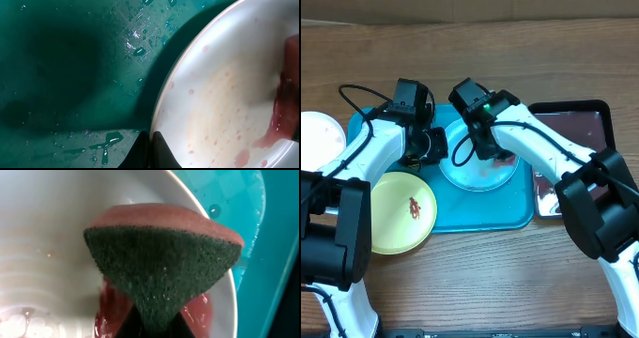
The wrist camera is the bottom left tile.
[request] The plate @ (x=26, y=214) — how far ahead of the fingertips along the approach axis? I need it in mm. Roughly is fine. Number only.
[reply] 6
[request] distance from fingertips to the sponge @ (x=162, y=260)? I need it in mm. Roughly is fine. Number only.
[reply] 40
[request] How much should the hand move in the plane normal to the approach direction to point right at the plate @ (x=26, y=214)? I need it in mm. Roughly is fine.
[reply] left 51, up 43
